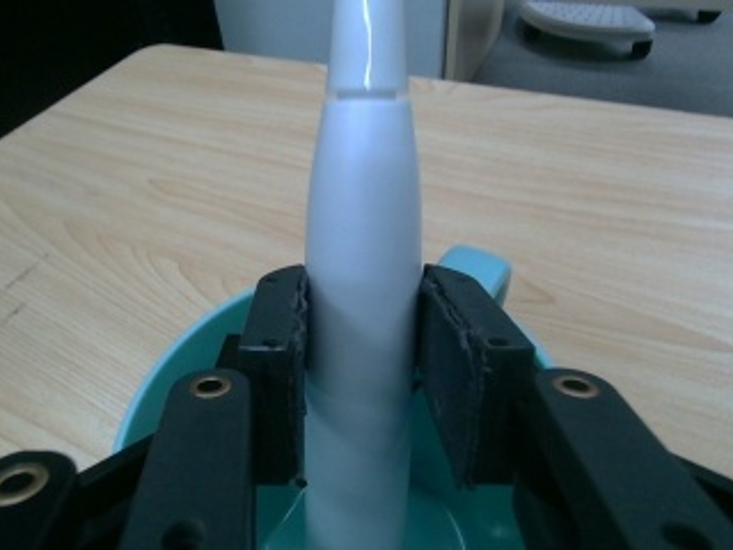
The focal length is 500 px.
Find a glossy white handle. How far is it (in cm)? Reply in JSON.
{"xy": [363, 264], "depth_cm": 8.9}
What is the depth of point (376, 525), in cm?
9.7
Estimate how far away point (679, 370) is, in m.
0.199
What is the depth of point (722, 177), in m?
0.273
